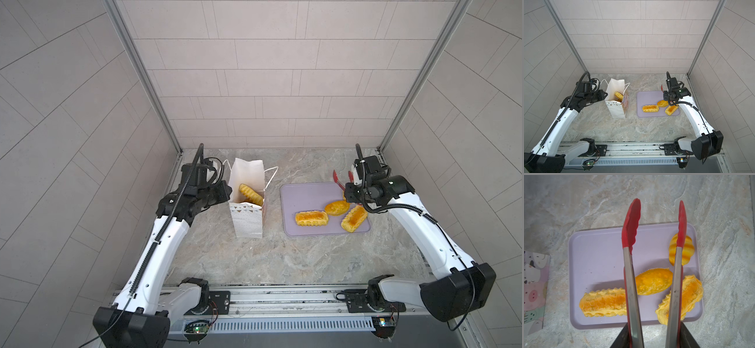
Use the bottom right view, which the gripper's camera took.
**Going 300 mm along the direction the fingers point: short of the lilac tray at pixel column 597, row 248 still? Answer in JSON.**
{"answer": false}

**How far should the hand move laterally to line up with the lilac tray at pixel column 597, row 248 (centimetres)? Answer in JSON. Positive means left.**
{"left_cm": 17}

